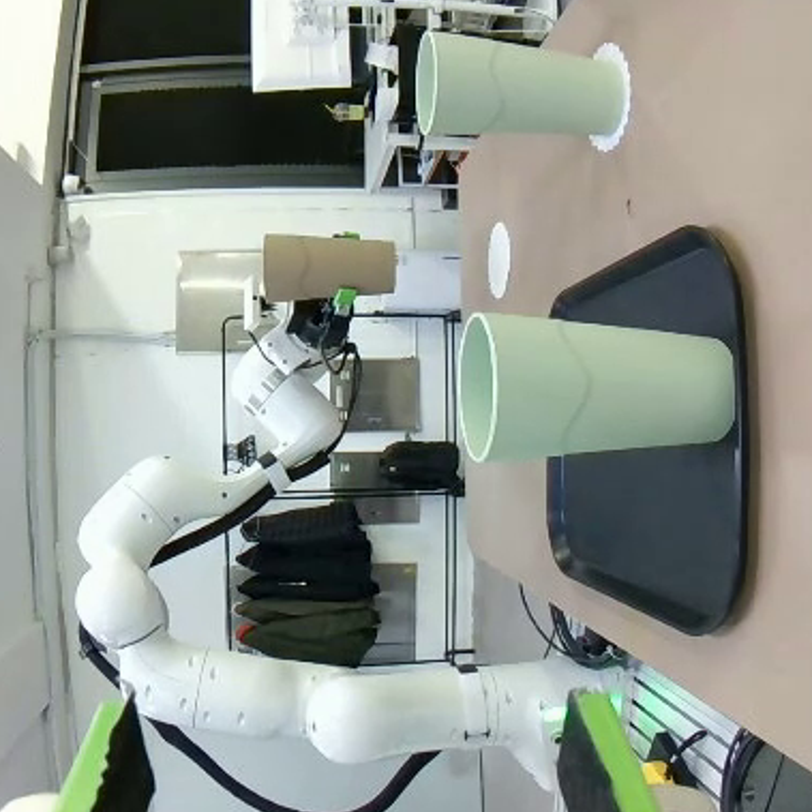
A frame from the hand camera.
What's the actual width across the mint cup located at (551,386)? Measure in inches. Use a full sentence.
Measured across, the mint cup located at (551,386) comes to 2.8in.
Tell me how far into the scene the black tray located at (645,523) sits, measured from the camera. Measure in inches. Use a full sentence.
The range from the camera to the black tray located at (645,523) is 21.7in.
